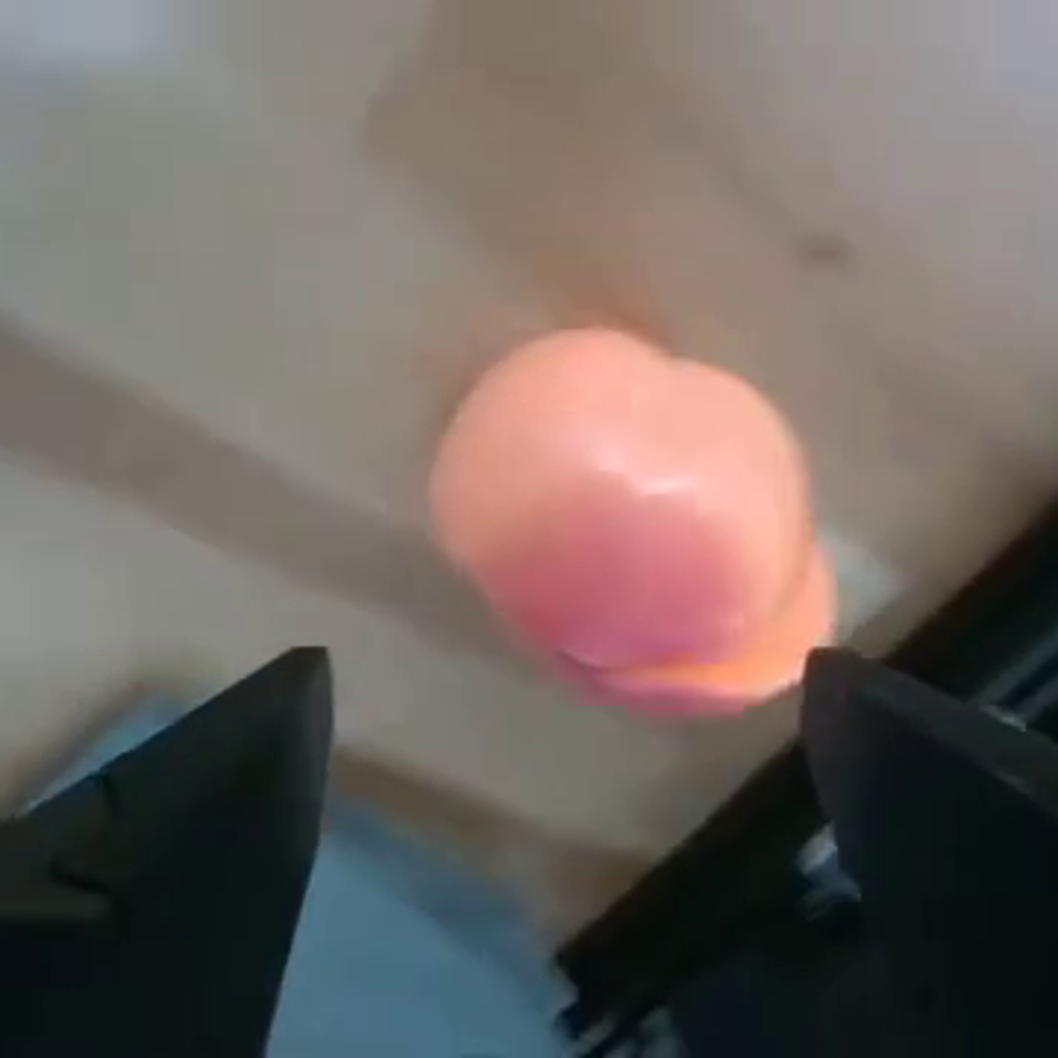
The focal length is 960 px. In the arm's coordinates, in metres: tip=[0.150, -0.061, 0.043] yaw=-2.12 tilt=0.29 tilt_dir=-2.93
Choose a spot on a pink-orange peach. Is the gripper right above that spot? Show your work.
Pink-orange peach: pixel (621, 530)
Spot straight below the gripper: (534, 538)
Error right in the picture ≈ 0.011 m
Error up in the picture ≈ 0.002 m
Picture right, in the arm's axes = (cos(yaw), sin(yaw)) = (cos(-2.12), sin(-2.12)) = (-0.522, -0.853)
Picture up, in the arm's axes = (-sin(yaw), cos(yaw)) = (0.853, -0.522)
Move = error right × picture right + error up × picture up = 0.011 × (-0.522, -0.853) + 0.002 × (0.853, -0.522) = (-0.004, -0.010) m
Target = tip + move = (0.150, -0.061) + (-0.004, -0.010) = (0.146, -0.071) m
Distance to move = √((-0.004)² + (-0.010)²) = 0.011 m
Lined up (within 0.02 m)? 0.011 < 0.02, so yes
